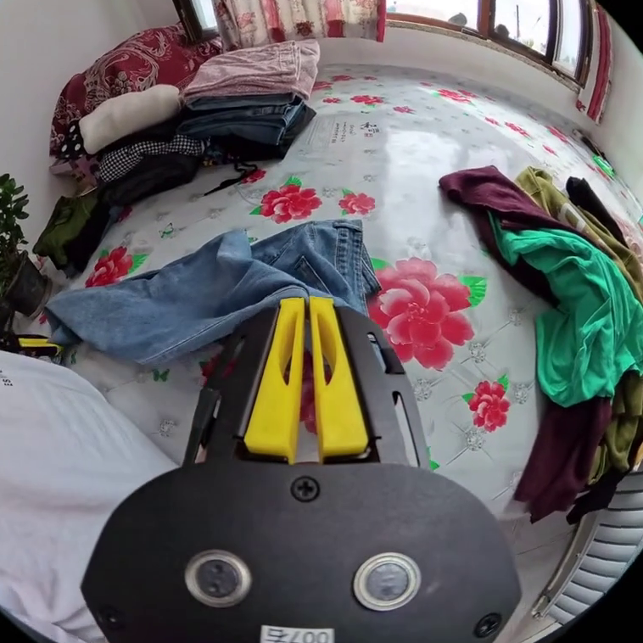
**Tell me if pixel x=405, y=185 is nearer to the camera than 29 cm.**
Nope.

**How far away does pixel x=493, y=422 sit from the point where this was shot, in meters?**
I'd estimate 0.409 m.

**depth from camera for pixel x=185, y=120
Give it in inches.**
Roughly 24.1 in from the viewpoint.

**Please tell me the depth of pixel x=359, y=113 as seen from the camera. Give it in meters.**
0.940 m.

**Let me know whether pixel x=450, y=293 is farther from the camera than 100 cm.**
Nope.

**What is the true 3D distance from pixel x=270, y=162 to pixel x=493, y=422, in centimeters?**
Somewhere around 108.4 cm.

